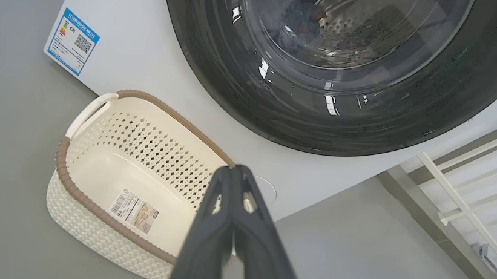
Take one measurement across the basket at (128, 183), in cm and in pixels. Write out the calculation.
Real size ≈ 23.1 cm
Edge pixels: (92, 248), (171, 108)
Size in pixels = √((171 - 92)² + (248 - 108)²) = 161 px
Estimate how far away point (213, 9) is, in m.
0.388
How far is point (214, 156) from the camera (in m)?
0.530
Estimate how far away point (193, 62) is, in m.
0.424
